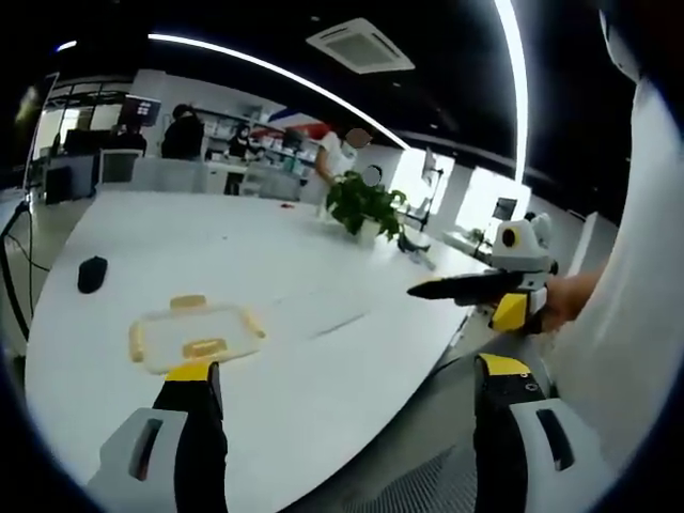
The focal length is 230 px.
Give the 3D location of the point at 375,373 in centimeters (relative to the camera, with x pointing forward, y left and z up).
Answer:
(31.5, -4.3, -17.9)

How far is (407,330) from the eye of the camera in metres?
0.460

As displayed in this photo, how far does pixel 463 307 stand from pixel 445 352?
315 millimetres

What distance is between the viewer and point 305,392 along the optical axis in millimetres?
245

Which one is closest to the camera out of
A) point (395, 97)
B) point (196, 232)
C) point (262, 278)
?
point (262, 278)

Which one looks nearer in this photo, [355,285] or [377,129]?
[355,285]

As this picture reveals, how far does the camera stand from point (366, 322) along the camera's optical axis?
0.443 meters

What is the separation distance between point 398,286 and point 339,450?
0.530 metres

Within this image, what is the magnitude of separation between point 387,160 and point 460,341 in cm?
598.3

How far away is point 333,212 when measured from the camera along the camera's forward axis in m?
1.006

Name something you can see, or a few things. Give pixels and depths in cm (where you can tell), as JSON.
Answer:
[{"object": "potted plant", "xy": [364, 204], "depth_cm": 88.5}, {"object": "white table", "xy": [321, 279], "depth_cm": 55.5}, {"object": "black computer mouse", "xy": [92, 275]}, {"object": "clear plastic food container", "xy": [193, 337]}]

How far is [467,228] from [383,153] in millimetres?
3028

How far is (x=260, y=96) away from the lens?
3.965m

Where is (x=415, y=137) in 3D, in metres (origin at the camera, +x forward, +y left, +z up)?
(4.950, -1.699, 3.009)

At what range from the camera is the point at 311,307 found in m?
0.430

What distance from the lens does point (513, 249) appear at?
224 mm

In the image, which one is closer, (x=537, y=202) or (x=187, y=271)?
(x=187, y=271)

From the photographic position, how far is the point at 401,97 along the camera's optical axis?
10.746ft
